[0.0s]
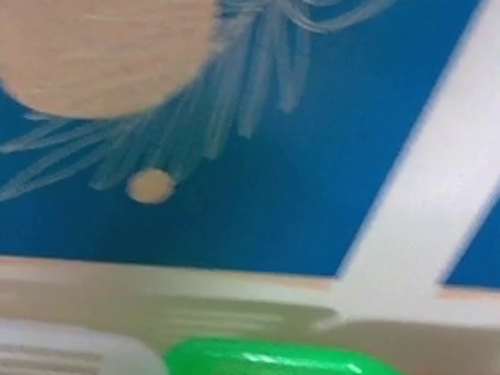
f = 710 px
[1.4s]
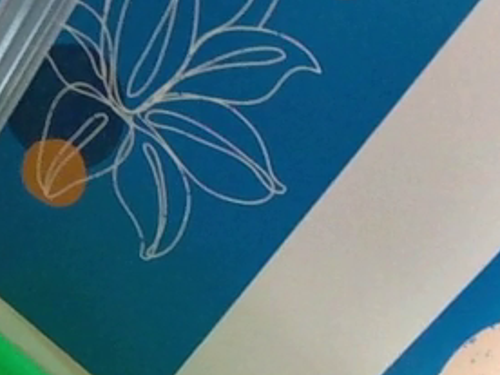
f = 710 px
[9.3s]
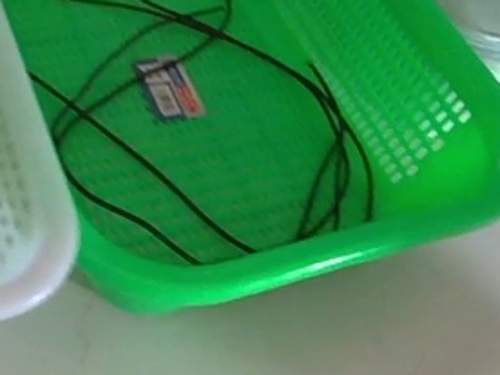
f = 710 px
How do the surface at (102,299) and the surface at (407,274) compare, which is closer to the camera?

surface at (102,299)

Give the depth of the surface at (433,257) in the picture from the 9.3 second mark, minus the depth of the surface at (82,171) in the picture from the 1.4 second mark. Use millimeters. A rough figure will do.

-137

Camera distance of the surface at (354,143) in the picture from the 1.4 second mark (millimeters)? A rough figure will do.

551

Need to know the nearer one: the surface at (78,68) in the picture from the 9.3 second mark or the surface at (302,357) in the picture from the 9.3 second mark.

surface at (302,357) in the picture from the 9.3 second mark

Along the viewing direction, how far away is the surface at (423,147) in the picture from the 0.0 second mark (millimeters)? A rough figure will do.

679

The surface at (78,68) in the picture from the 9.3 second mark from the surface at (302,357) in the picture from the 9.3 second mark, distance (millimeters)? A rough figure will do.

231

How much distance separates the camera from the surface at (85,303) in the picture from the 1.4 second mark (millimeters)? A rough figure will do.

620

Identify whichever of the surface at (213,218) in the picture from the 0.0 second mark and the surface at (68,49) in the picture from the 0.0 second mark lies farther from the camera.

surface at (213,218) in the picture from the 0.0 second mark

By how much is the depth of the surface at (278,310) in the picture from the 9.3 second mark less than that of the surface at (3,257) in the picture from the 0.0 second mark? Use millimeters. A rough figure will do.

196

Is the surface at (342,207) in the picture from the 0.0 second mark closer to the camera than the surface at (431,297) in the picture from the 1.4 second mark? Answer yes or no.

No.

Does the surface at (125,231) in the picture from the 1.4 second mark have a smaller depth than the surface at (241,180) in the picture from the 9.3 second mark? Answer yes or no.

No.

